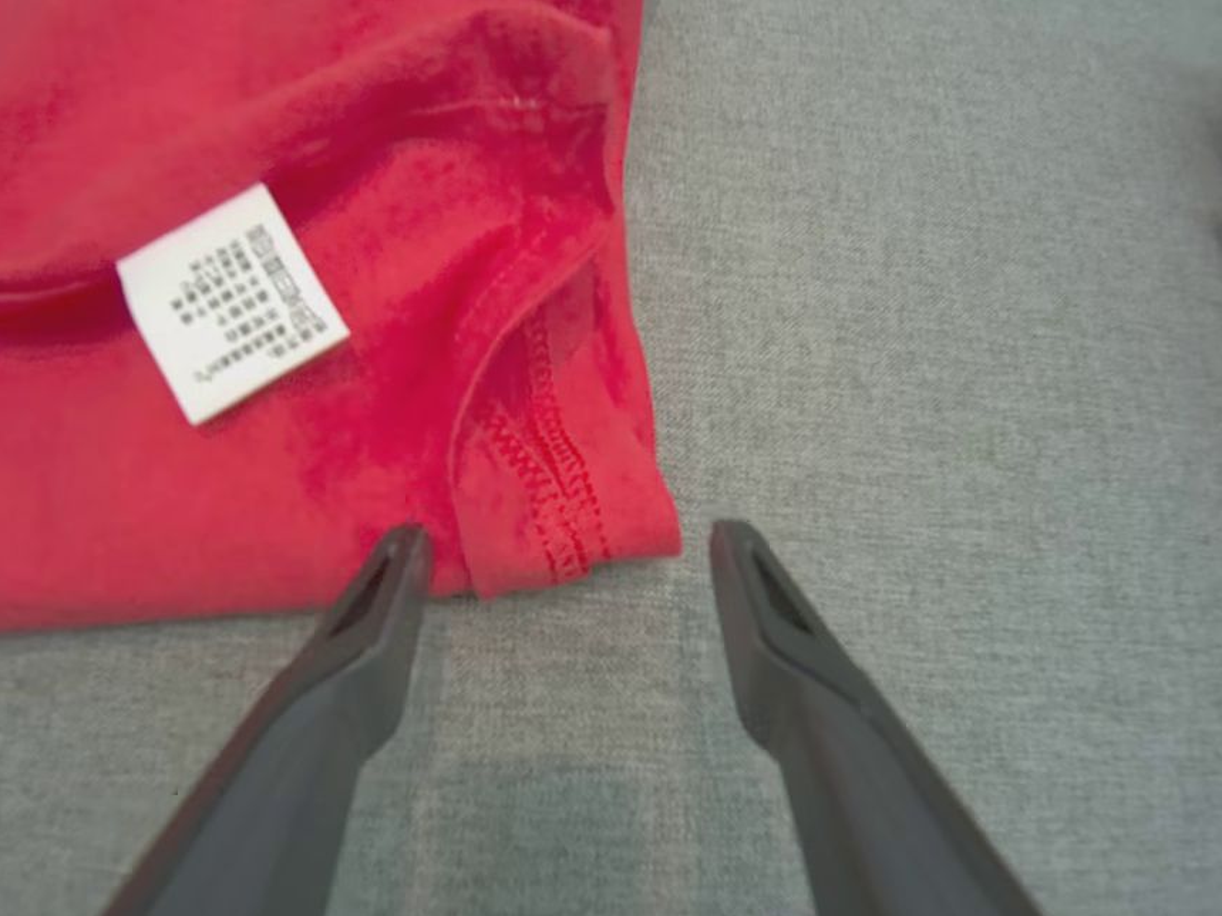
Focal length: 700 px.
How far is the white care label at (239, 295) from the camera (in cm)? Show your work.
True size ≈ 2.6 cm
Endpoints: (150, 348), (305, 258)
Apparent size = sqrt((305 - 150)^2 + (348 - 258)^2) = 179 px
Depth = focal length * true size / apparent size = 700 * 2.6 / 179 = 10.2 cm
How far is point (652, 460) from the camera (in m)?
0.12
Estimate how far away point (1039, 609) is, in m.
0.13
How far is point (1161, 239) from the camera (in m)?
0.17
